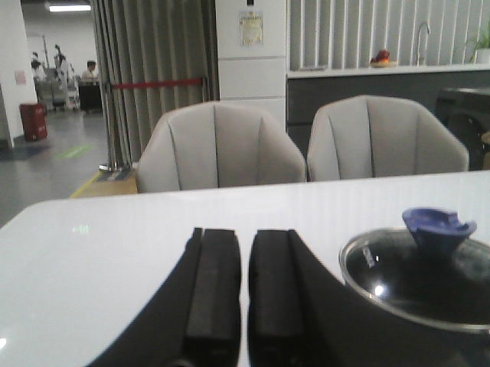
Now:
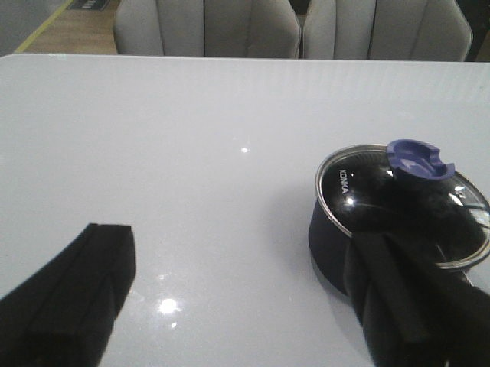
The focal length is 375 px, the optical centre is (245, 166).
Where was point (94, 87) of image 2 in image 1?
[116, 220]
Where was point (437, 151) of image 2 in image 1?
[454, 214]
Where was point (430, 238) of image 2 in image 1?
[474, 301]
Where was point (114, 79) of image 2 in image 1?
[135, 213]
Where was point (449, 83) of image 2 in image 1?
[457, 188]
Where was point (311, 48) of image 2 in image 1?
[318, 176]
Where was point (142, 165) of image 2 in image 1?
[159, 281]
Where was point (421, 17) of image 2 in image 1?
[415, 141]
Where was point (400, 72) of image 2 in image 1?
[407, 184]
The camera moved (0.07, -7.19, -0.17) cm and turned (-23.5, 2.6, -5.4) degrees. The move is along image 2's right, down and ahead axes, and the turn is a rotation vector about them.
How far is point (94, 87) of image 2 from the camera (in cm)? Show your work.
In image 1: (116, 220)
Lens distortion: small
Without the rotation = (116, 220) rotated by (23.5, -2.6, 5.4) degrees = (95, 49)
Parallax in y = 49 - 87 = -38 px
Pixels from centre = 49 - 166 = -117 px
Depth = (focal length * move down - pixels from centre * move ahead) / parallax = (375 * (-7.19) - (-117) * (-0.17)) / (-38) = (-2696.25 - 19.89) / (-38) = -2716.14 / (-38) = 71.5 cm
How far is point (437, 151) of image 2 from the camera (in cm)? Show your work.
In image 1: (454, 214)
Lens distortion: small
Without the rotation = (454, 214) rotated by (23.5, -2.6, 5.4) degrees = (438, 77)
Parallax in y = 77 - 151 = -74 px
Pixels from centre = 77 - 166 = -89 px
Depth = (focal length * move down - pixels from centre * move ahead) / parallax = (375 * (-7.19) - (-89) * (-0.17)) / (-74) = (-2696.25 - 15.13) / (-74) = -2711.38 / (-74) = 36.6 cm
